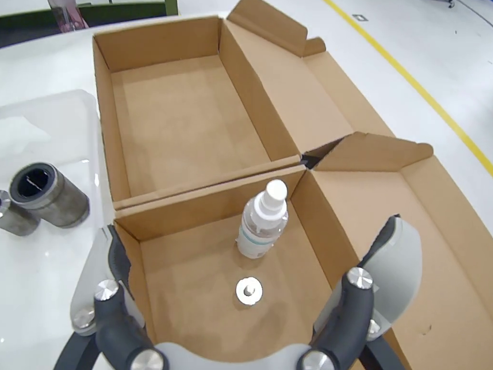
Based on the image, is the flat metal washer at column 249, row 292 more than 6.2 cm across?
No.
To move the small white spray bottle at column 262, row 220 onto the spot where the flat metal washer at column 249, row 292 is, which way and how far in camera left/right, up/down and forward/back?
0.8 cm to the left, 8.5 cm down, 8.0 cm forward.
